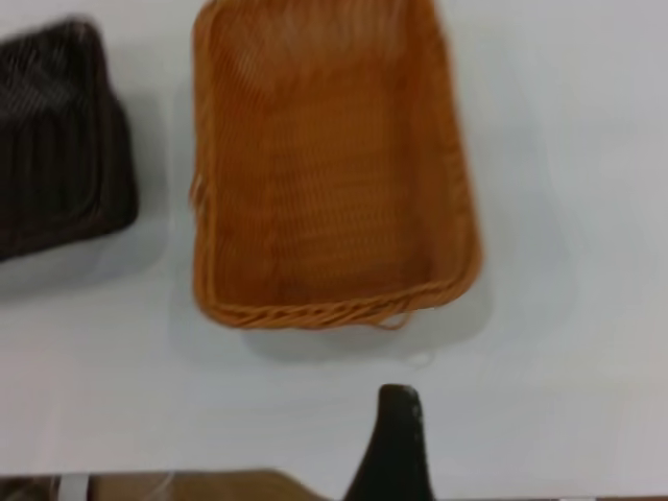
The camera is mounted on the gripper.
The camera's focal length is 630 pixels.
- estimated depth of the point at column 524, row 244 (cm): 49
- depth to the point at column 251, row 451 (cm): 47
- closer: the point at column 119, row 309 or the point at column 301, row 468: point at column 301, row 468
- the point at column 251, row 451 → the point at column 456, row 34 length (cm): 39
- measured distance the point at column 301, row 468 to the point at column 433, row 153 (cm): 25
